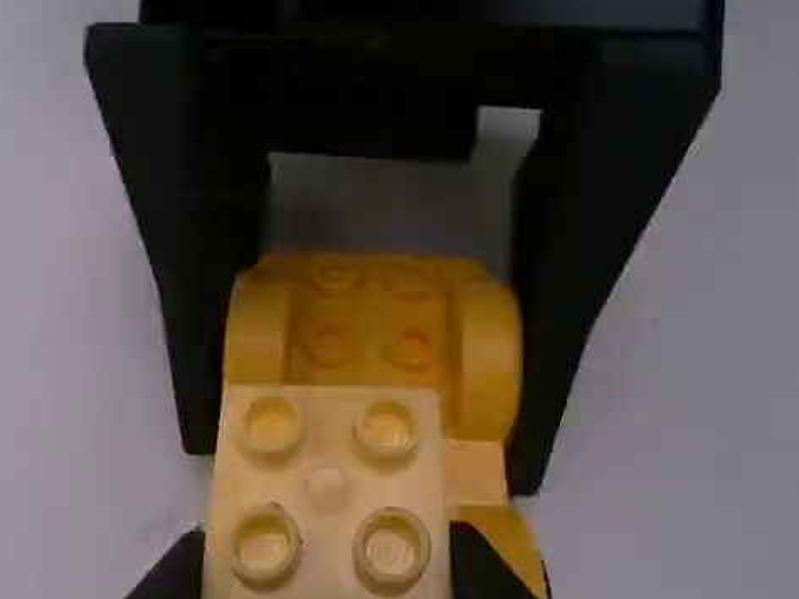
the pale yellow two-by-two block located at x=328, y=478 offset above or below gripper aim (wrist camera):
1.5 cm up
